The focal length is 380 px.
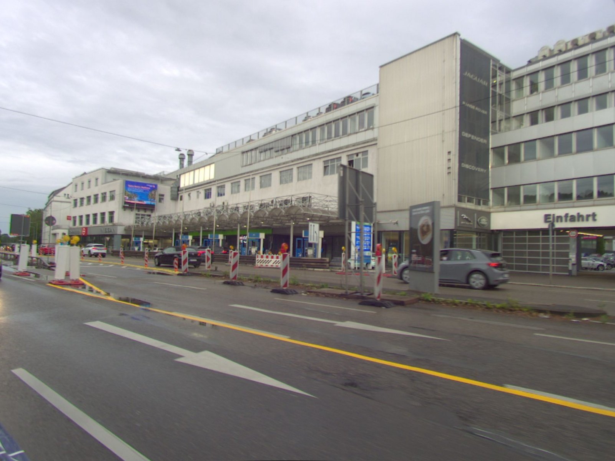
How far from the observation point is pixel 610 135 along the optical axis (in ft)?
101

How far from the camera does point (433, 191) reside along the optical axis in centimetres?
3259

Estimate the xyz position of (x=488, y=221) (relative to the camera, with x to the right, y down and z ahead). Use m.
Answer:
(15.65, -0.73, 34.06)

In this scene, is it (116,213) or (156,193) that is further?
(156,193)

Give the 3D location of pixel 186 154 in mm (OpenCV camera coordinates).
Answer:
(-23481, -14302, 73137)

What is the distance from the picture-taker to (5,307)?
25.1ft

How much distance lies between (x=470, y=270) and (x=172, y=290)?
10.7 m

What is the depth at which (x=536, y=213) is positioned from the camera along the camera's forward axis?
31.4 m

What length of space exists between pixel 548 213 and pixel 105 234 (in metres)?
66.6

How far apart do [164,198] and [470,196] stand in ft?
192

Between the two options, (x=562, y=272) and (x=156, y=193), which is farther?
(x=156, y=193)

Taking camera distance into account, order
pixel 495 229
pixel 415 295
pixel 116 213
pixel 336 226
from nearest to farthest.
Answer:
pixel 415 295, pixel 495 229, pixel 336 226, pixel 116 213

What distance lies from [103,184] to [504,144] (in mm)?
68983

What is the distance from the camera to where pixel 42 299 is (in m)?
8.67

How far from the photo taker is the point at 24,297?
29.9ft

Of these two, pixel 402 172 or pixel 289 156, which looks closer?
pixel 402 172

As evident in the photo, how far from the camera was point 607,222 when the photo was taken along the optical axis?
2775 cm

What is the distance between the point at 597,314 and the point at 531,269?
6459 millimetres

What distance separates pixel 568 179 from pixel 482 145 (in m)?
7.06

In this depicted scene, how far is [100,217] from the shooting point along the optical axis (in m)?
74.4

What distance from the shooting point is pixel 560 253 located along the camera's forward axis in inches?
1203

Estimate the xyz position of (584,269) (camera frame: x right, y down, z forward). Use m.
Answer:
(19.95, 2.74, 28.75)

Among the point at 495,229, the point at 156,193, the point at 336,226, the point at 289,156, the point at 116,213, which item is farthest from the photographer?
the point at 156,193
